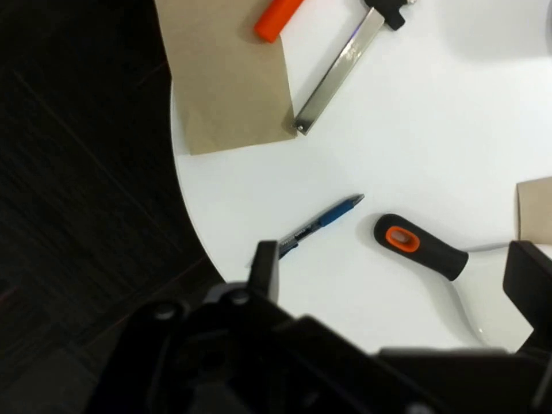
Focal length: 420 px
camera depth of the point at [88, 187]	1.16 m.
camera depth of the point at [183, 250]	1.21 m.
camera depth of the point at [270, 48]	0.40 m.
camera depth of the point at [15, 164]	1.13 m.
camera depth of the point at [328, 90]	0.40 m.
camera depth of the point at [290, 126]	0.42 m.
